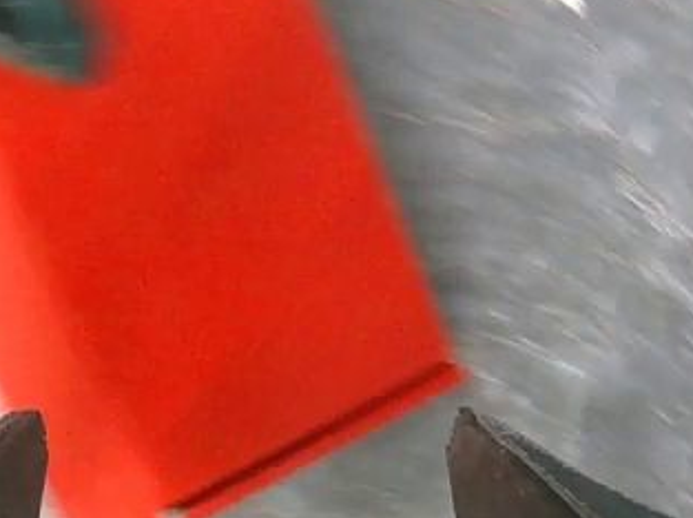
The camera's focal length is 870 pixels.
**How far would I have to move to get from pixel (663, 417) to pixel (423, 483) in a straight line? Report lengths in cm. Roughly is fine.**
7cm

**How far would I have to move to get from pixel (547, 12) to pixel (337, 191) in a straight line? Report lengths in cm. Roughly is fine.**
9cm

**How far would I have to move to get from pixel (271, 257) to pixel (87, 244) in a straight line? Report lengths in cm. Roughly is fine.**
4cm

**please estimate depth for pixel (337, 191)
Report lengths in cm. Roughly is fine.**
21cm

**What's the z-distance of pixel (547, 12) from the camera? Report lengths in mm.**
258mm

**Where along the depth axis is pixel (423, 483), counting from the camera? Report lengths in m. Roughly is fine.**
0.25m

